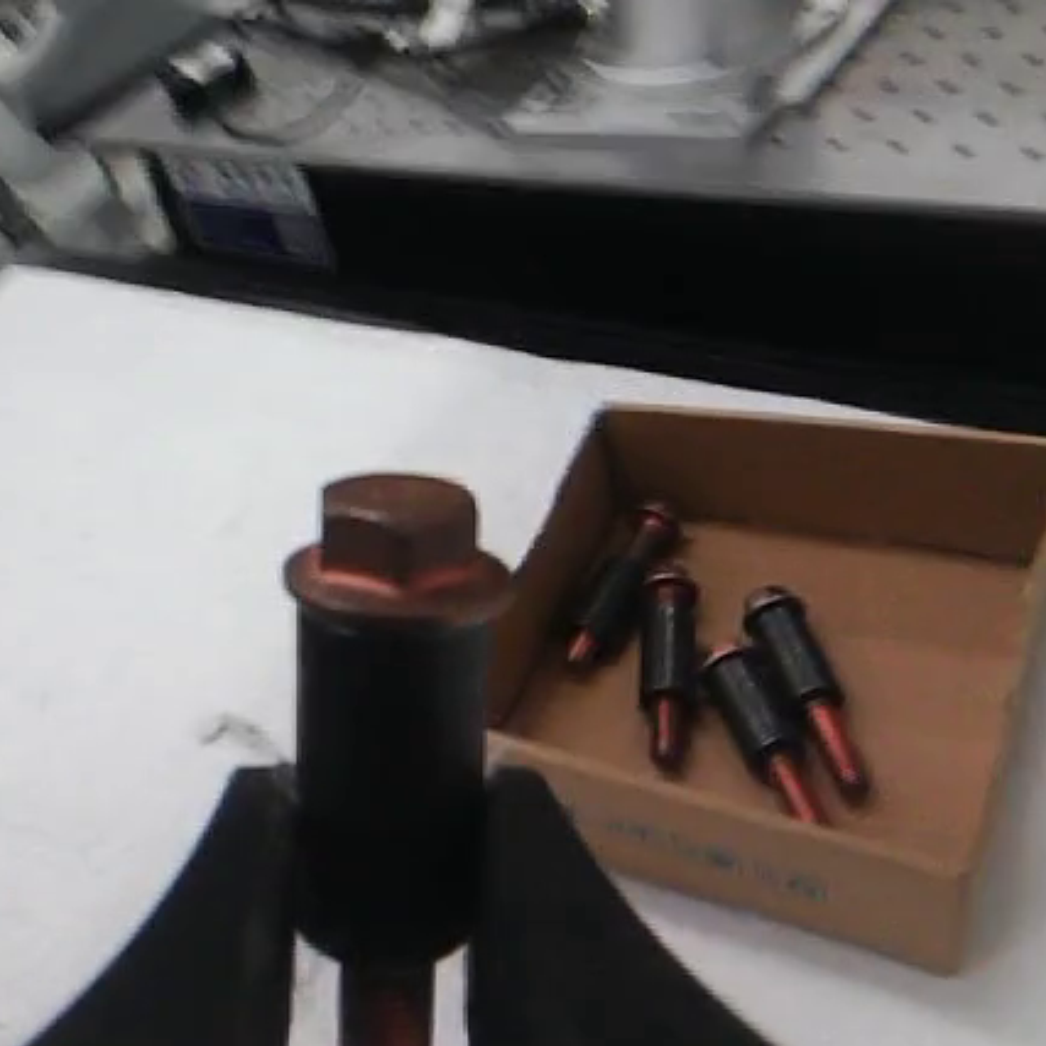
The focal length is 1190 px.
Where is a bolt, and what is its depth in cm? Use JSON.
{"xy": [775, 613], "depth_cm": 37.5}
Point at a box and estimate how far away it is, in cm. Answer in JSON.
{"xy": [917, 537], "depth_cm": 38.9}
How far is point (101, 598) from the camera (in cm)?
50.1
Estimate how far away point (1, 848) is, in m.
0.42
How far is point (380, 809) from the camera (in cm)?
10.5
